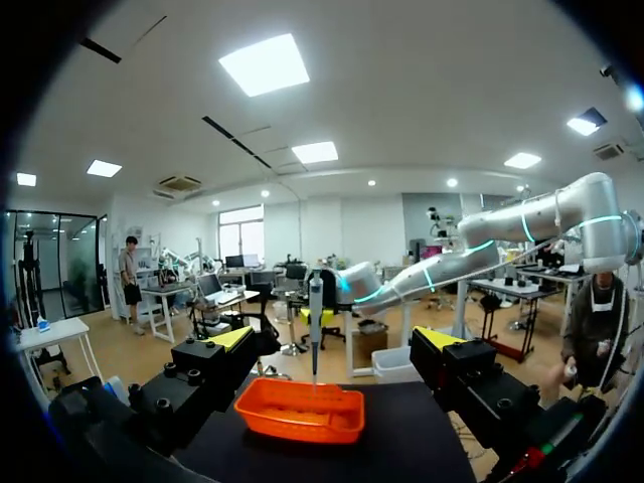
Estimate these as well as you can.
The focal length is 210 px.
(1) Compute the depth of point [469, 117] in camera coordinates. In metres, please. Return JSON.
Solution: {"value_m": 1.759}
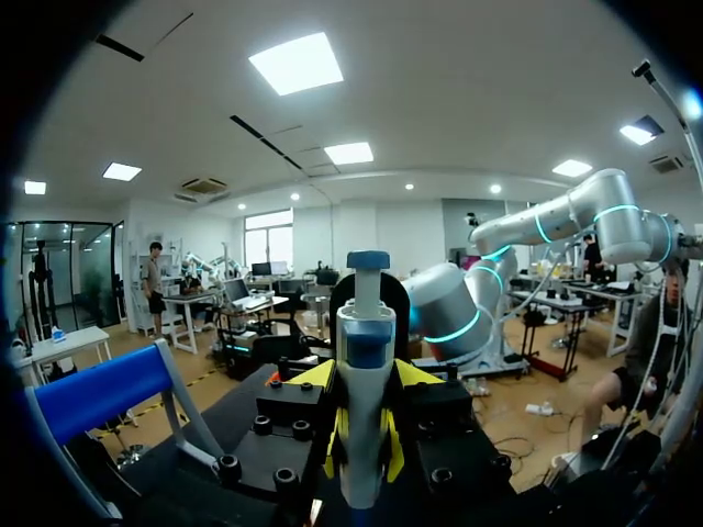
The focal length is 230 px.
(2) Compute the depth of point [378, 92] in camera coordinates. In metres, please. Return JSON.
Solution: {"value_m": 1.646}
